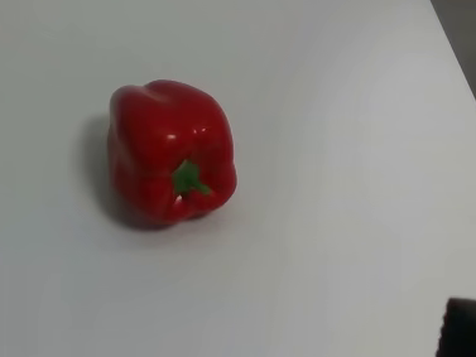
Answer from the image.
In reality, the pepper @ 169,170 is 7 centimeters wide.
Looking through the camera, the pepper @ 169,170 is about 43 centimeters away.
